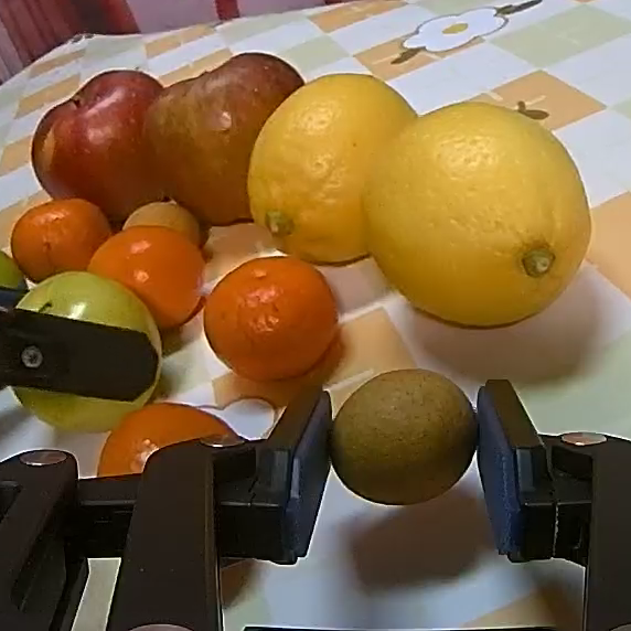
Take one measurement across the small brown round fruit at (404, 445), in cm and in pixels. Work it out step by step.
Real span ≈ 2.3 cm
Endpoints: (404, 369), (404, 505)
Span in pixels = 505 - 369 = 136 px
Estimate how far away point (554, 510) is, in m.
0.10
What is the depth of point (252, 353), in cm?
21.4
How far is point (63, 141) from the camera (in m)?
0.31
